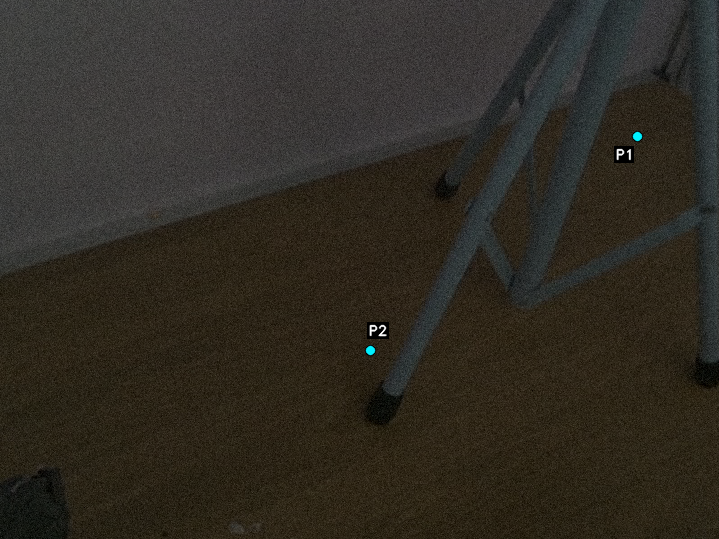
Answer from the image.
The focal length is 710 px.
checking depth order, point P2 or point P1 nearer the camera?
Point P2.

